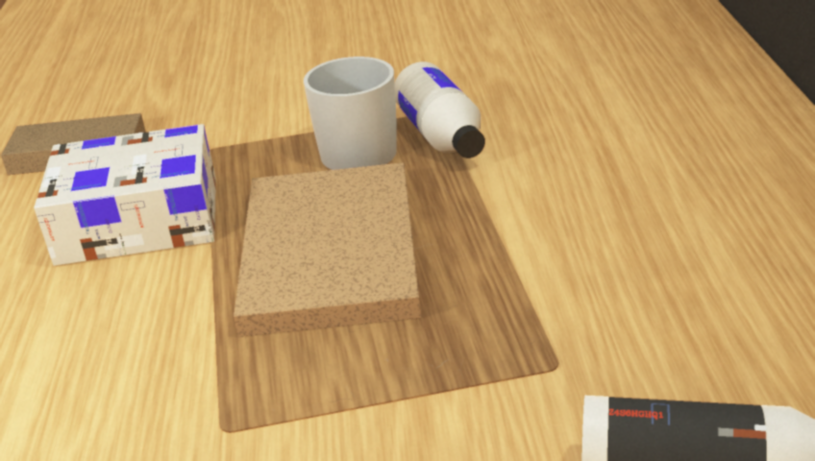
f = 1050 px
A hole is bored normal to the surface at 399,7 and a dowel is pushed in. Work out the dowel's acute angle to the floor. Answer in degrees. About 90°
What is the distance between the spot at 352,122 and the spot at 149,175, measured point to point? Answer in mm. About 199mm
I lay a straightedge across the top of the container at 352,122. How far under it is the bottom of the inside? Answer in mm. About 86mm
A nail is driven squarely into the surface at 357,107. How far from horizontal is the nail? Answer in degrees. About 2°
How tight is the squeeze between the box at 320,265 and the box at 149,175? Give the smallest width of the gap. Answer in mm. About 33mm
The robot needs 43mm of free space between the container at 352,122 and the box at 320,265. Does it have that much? No
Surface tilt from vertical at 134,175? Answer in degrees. About 90°
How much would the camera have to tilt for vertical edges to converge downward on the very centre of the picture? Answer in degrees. About 57°
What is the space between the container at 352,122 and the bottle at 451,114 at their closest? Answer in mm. About 18mm
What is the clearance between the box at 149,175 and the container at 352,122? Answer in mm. About 104mm
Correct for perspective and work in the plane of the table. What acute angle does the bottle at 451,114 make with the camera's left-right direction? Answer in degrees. About 70°
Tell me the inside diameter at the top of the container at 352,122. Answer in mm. About 82mm
